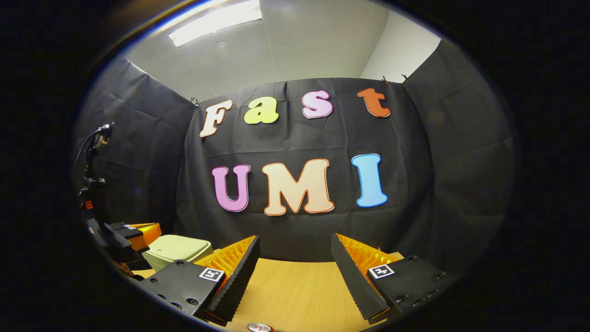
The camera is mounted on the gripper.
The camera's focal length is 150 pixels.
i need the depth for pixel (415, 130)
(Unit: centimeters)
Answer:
About 63.8 cm.
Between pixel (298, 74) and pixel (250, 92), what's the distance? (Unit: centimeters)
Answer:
About 172.2 cm.
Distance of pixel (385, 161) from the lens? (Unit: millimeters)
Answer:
About 670 mm.
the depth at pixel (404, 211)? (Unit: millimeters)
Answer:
About 618 mm.
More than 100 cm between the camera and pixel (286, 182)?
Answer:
Nope.
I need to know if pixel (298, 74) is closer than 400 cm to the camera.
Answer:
Yep.
